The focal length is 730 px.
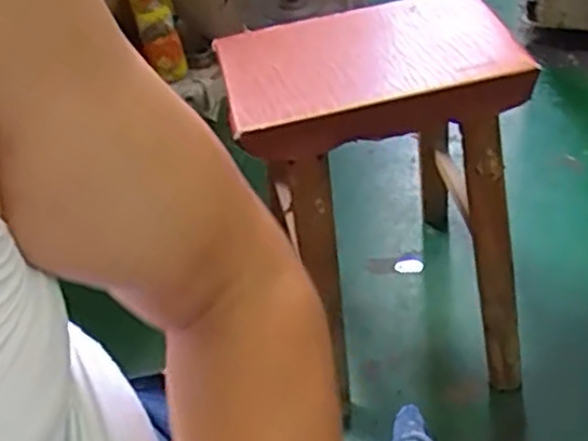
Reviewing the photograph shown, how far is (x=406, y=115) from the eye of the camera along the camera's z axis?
85.3cm

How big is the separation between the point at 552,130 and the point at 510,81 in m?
0.77

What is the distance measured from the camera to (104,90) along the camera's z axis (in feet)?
0.88

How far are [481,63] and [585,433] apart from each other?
585mm

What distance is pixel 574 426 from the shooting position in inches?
42.28

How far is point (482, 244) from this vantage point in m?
1.02

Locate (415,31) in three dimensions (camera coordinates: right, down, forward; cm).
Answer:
(16.2, -25.1, 95.0)

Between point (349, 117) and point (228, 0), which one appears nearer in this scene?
point (349, 117)

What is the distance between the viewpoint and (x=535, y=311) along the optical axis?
1.23 metres

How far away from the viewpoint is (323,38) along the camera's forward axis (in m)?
0.99

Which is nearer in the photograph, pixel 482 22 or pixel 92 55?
pixel 92 55

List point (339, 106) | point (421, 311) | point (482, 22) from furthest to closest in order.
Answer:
point (421, 311) > point (482, 22) > point (339, 106)

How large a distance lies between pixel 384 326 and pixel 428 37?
0.53 m

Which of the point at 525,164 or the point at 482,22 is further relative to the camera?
the point at 525,164

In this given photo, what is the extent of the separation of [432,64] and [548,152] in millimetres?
707

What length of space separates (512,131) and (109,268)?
4.572 ft

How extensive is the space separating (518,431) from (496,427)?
0.03 meters

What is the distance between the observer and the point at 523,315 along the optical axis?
1.23 m

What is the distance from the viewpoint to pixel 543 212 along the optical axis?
1.39 metres

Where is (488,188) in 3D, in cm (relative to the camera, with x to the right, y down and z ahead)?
(25.8, -4.2, 94.5)

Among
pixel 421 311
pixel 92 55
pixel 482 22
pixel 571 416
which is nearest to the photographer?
pixel 92 55

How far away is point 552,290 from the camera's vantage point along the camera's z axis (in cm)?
125.4

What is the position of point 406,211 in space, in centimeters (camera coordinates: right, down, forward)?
(22.2, -1.8, 141.4)
